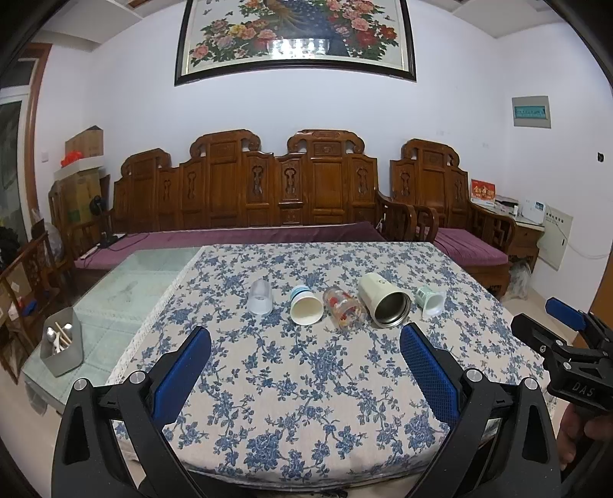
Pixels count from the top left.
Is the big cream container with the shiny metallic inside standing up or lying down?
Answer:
It is lying on its side.
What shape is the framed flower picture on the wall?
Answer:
It is rectangular.
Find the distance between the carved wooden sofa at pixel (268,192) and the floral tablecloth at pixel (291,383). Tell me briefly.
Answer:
roughly 53.3 inches
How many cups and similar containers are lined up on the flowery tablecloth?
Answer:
Five
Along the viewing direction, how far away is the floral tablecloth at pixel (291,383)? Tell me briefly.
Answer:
Depth: 14.2 inches.
